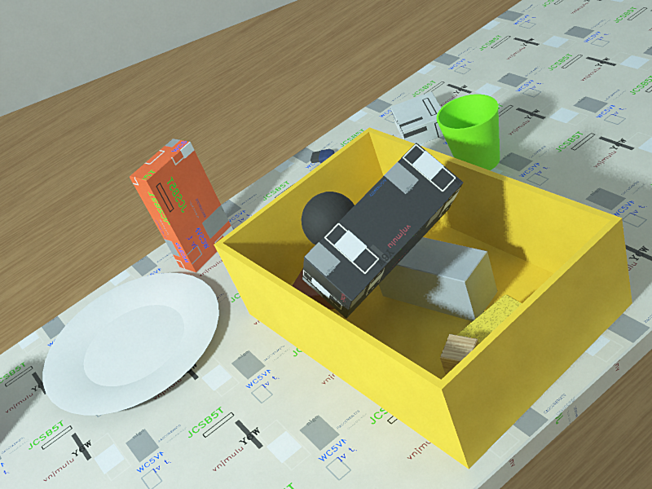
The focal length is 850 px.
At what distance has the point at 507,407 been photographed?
2.700 feet

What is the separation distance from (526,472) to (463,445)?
3.010 ft

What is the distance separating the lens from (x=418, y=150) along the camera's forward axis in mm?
894

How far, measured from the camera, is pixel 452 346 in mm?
849

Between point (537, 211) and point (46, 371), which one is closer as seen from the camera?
point (537, 211)

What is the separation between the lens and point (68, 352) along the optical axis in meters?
1.13

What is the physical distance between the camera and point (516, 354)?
801 mm

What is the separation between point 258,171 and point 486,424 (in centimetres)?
203.4

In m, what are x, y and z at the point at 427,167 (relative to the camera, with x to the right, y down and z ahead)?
(0.106, -0.080, 0.889)

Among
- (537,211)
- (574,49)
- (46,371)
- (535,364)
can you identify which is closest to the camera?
(535,364)

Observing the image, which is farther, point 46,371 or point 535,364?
point 46,371

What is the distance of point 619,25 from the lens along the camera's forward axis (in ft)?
4.40

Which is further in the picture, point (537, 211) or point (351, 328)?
point (537, 211)

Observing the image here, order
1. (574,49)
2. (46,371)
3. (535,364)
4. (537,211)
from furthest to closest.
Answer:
(574,49) > (46,371) > (537,211) > (535,364)

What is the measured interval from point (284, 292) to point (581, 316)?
309 millimetres

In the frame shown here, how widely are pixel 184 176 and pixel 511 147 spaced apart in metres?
0.45

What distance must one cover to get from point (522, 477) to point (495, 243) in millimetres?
772

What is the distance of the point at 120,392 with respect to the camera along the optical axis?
1037mm

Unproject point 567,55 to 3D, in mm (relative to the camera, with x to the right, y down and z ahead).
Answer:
(374, -293, 1323)

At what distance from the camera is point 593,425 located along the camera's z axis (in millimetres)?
1674

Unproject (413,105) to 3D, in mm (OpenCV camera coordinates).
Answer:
(132, -209, 1288)

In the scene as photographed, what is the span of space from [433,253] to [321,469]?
269 mm

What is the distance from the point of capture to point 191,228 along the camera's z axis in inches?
45.95
